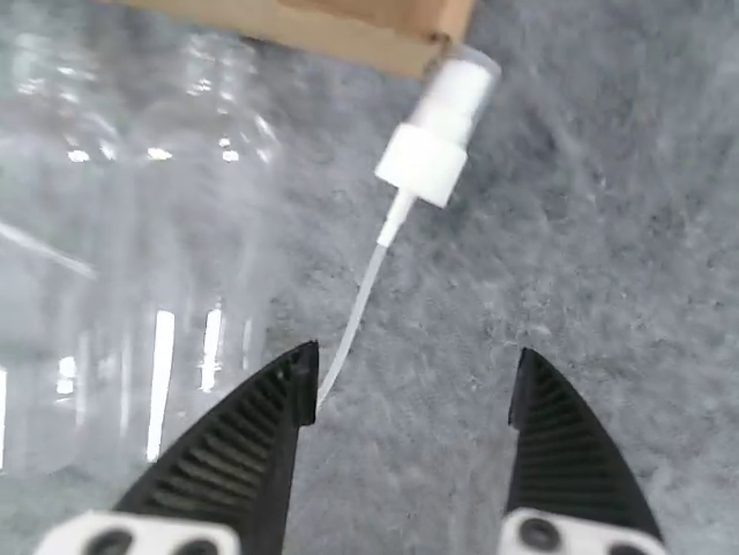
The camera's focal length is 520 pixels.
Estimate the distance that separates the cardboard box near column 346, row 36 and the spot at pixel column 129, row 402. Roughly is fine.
138 mm
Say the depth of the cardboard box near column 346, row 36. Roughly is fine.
125 mm
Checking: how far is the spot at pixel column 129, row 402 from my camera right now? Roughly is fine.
179 mm
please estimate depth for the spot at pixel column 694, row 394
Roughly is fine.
181 mm
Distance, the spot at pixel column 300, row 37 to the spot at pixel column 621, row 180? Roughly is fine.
104 mm
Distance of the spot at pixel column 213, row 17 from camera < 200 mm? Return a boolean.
True
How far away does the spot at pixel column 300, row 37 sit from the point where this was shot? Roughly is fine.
136 mm
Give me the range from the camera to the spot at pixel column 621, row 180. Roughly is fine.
162 mm
